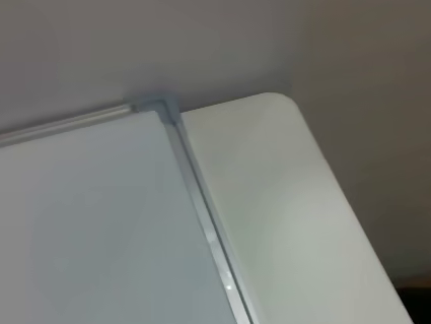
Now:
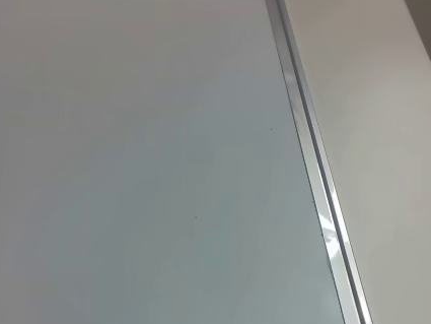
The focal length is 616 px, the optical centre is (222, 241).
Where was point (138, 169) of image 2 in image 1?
out of view
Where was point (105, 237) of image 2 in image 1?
out of view
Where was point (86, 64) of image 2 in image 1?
[0, 250]
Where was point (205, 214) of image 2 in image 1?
out of view
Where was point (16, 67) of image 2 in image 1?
out of view
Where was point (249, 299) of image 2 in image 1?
out of view
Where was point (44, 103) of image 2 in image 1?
out of view
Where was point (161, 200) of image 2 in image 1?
out of view
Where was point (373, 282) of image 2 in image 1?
out of view
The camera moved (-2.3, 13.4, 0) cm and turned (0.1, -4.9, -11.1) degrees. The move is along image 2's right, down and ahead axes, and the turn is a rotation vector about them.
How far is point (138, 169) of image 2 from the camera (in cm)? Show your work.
Same point in image 1: out of view, so can't triangulate
Depth by eye ~ 47.8 cm
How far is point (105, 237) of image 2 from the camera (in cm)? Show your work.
Same point in image 1: out of view, so can't triangulate
Depth by eye ~ 43.8 cm
